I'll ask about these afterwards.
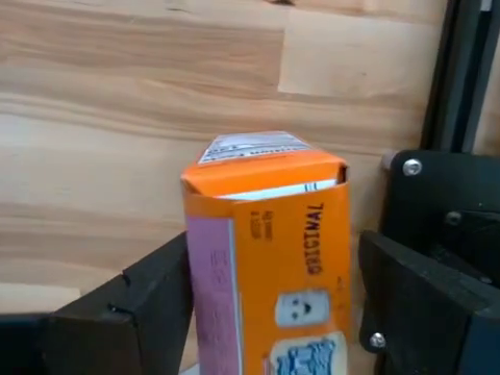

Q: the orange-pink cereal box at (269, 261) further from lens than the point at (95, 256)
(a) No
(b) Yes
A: a
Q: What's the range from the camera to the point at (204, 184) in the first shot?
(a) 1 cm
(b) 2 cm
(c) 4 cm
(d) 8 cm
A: d
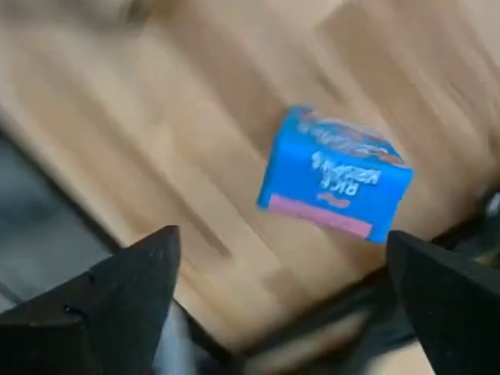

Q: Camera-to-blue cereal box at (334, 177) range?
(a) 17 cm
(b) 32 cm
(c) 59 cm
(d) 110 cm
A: a
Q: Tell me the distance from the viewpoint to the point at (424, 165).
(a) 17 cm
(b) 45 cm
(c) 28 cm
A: c
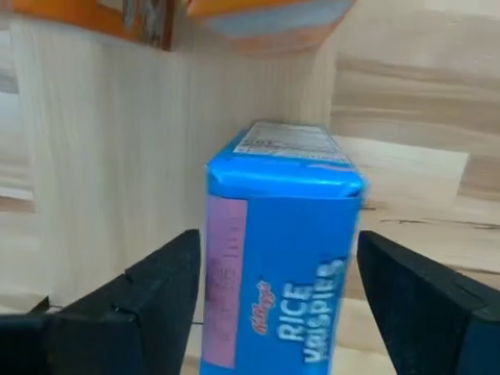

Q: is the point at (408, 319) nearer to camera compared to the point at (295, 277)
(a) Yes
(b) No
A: a
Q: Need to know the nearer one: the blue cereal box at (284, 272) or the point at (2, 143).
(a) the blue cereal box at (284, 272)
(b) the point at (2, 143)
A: a
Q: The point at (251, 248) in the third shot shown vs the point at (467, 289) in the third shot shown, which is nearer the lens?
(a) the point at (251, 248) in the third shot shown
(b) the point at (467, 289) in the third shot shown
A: b
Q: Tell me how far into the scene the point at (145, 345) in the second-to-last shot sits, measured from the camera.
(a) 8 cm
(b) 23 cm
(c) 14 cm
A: a
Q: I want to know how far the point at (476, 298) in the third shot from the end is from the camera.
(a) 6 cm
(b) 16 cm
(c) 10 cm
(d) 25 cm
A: a
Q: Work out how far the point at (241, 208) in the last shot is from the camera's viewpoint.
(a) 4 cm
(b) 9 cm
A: b
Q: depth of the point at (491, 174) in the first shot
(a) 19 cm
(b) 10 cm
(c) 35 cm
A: a
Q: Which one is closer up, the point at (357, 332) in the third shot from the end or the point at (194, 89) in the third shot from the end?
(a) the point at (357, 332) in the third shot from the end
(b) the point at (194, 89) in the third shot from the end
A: b
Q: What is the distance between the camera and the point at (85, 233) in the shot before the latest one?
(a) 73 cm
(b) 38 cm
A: b
